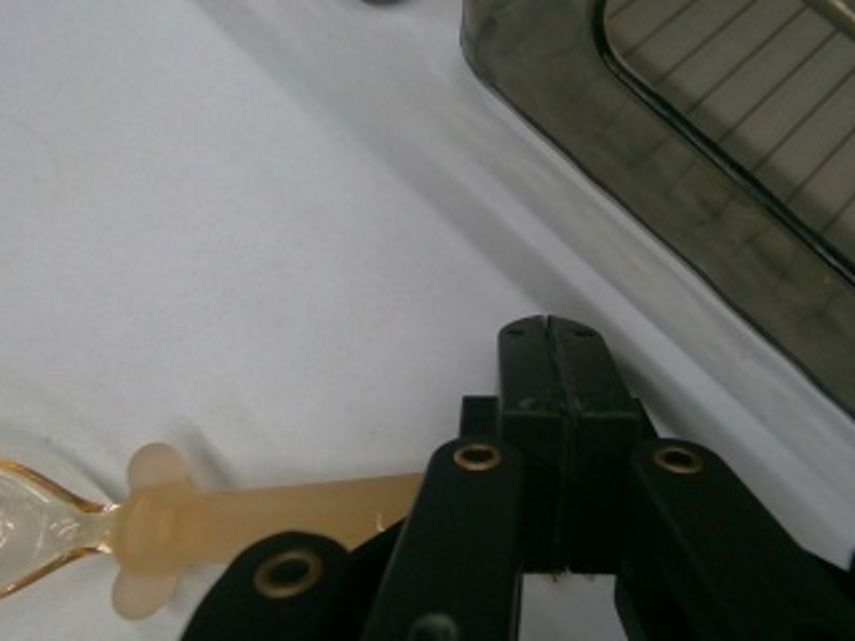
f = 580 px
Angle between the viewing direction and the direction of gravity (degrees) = 18
